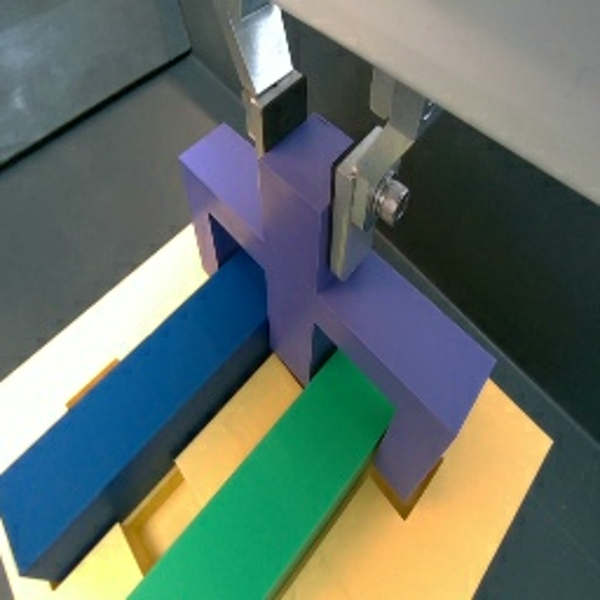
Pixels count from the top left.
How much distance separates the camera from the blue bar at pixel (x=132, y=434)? Roughly 16.9 centimeters.
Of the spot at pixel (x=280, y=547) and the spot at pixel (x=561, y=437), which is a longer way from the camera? The spot at pixel (x=561, y=437) sits farther back.
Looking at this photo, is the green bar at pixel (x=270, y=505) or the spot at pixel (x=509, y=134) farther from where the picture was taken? The more distant is the green bar at pixel (x=270, y=505).
